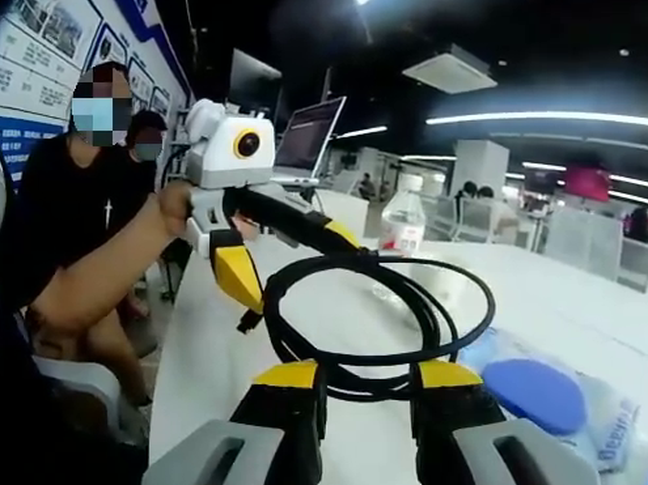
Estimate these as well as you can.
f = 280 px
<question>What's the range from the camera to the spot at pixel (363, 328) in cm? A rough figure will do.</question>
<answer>31</answer>
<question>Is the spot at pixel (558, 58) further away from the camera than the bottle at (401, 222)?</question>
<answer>yep</answer>
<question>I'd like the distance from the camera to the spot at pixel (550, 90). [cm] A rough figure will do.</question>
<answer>230</answer>
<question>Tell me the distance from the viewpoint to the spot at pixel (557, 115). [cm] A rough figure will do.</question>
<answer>256</answer>
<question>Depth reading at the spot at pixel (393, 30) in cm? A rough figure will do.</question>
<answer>244</answer>
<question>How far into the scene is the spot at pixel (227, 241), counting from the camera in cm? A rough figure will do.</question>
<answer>19</answer>
